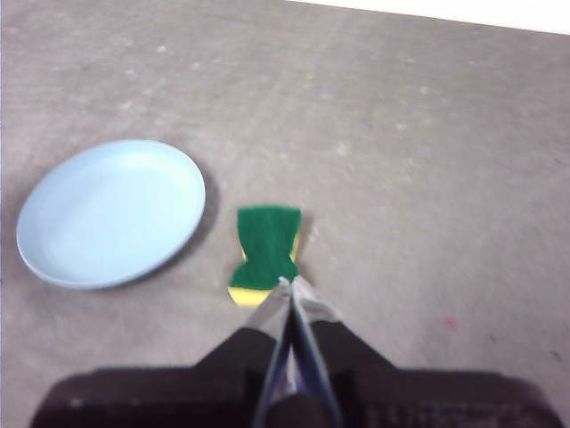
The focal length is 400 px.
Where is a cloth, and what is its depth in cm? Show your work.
Pixel: (265, 243)
Edge pixels: (242, 254), (296, 259)
Span in the image = √((296 − 242)² + (259 − 254)²) = 54 px
Real span ≈ 5.5 cm
Depth = focal length × real span ÷ span in the image = 400 × 5.5 ÷ 54 = 40.7 cm
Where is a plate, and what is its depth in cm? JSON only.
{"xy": [111, 211], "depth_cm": 45.6}
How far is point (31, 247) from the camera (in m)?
0.41
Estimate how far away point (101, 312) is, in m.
0.39
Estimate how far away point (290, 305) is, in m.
0.11
